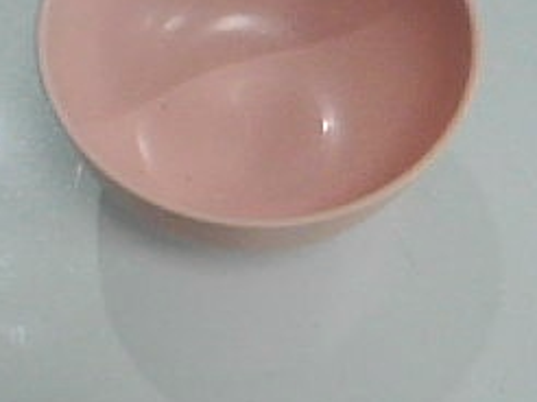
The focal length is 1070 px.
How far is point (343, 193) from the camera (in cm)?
35.7
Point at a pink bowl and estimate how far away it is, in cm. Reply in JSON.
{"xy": [256, 40], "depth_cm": 38.5}
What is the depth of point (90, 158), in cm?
31.5
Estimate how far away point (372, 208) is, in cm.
31.8
